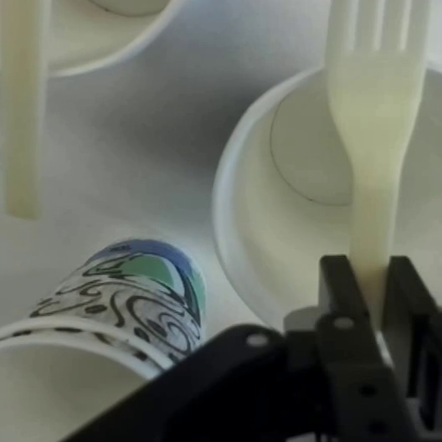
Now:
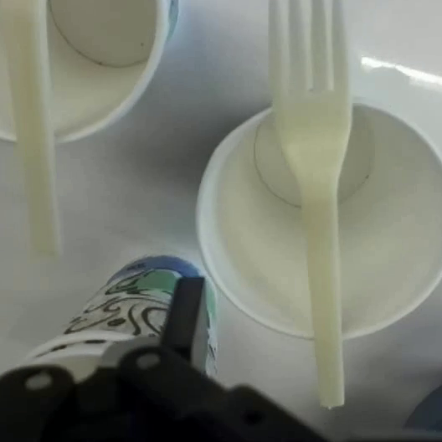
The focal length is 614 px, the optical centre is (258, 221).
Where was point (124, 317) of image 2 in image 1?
[105, 304]
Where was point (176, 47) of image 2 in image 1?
[194, 2]
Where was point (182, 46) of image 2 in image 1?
[201, 2]
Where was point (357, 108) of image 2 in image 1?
[429, 76]
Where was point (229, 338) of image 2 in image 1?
hidden
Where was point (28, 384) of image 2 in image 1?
on the gripper
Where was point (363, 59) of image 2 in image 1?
hidden
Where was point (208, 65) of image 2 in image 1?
[228, 28]
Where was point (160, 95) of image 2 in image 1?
[169, 55]
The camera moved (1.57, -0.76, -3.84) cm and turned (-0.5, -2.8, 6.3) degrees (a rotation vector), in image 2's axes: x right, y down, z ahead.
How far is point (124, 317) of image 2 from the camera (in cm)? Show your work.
Same point in image 1: (105, 304)
Lens distortion: small
With the camera's turn undone = (105, 304) rotated by (0.5, 2.8, -6.3) degrees = (146, 312)
Disparity in x = 146 − 124 = 22 px
Pixels from centre = 146 − 258 = -112 px
Depth = (focal length × move right − pixels from centre × move ahead) / disparity = (614 × 1.57 − (-112) × (-3.84)) / 22 = (963.98 − 430.08) / 22 = 533.9 / 22 = 24.3 cm
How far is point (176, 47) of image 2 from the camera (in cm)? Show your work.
Same point in image 1: (194, 2)
Lens distortion: small
With the camera's turn undone = (194, 2) rotated by (0.5, 2.8, -6.3) degrees = (200, 4)
Disparity in y = 4 − 47 = -43 px
Pixels from centre = 4 − 221 = -217 px
Depth = (focal length × move down − pixels from centre × move ahead) / disparity = (614 × (-0.76) − (-217) × (-3.84)) / (-43) = (-466.64 − 833.28) / (-43) = -1299.92 / (-43) = 30.2 cm
